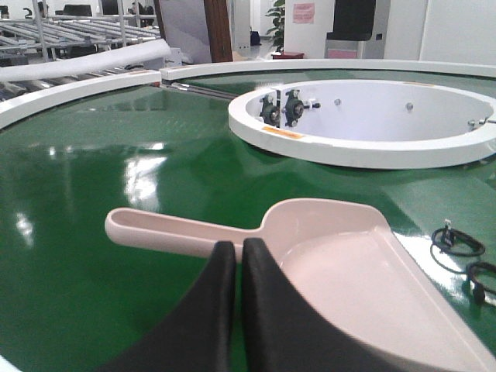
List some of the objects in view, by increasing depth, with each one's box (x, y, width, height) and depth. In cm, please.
1. black cable: [467, 261, 29, 44]; 37.2 cm
2. pink plastic scoop: [105, 198, 391, 174]; 38.6 cm
3. black cable: [432, 226, 53, 31]; 41.6 cm
4. dark green metal valve: [284, 89, 21, 38]; 105.7 cm

